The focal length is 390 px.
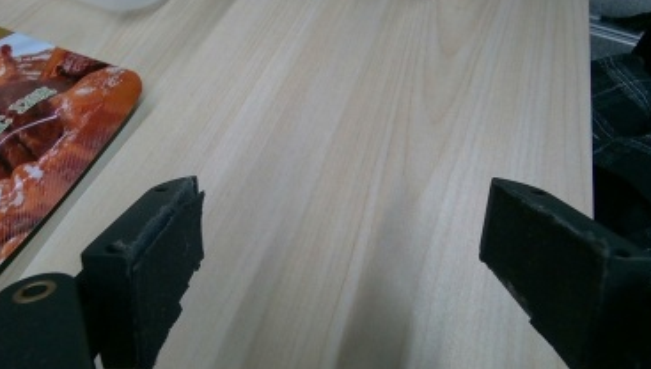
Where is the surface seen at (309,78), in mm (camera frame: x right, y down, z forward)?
(-7, -48, 175)

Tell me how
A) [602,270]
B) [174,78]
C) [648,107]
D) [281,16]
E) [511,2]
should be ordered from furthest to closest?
[648,107] > [511,2] > [281,16] > [174,78] > [602,270]

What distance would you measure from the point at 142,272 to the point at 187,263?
19mm

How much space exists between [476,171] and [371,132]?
0.046 metres

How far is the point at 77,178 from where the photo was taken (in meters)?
0.138

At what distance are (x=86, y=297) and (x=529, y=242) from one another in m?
0.085

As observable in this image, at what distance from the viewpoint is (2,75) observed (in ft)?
0.505

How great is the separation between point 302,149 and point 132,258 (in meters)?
0.101

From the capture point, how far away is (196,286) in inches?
5.06

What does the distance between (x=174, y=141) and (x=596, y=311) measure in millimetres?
143

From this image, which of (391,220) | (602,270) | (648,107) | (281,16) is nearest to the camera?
(602,270)

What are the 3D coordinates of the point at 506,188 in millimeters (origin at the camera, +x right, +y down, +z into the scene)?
(40, 1, 88)

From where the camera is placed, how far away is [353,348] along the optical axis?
0.411 feet

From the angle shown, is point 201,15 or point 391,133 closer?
point 391,133

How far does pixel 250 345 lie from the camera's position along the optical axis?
122 mm

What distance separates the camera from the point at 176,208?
0.080 meters

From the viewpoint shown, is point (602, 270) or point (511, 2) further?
point (511, 2)

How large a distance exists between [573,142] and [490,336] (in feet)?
0.318

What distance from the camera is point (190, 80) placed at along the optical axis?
0.168 m

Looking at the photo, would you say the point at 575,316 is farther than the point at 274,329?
No

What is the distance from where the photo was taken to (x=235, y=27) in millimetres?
186

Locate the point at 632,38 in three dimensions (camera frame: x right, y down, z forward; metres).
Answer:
(0.982, -0.470, 1.259)

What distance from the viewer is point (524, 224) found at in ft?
0.271
